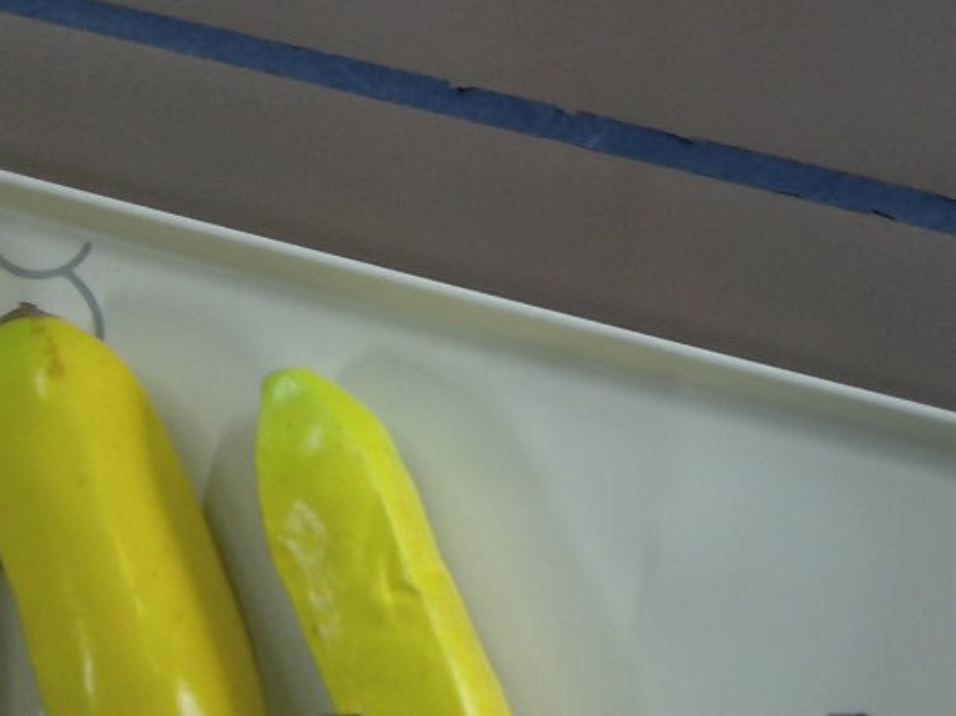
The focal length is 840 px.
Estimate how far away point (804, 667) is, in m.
0.200
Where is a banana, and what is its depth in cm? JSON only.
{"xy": [394, 644], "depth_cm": 17.5}
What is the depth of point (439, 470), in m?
0.213
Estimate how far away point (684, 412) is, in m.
0.213
